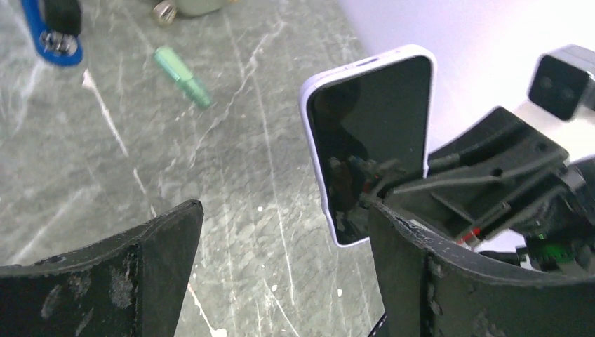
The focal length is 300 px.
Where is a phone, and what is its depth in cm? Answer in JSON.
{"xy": [366, 98], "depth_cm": 15.6}
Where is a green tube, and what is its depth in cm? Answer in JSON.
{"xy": [189, 83], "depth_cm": 36.7}
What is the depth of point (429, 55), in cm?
14.9
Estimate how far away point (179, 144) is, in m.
0.343
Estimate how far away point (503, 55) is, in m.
0.607
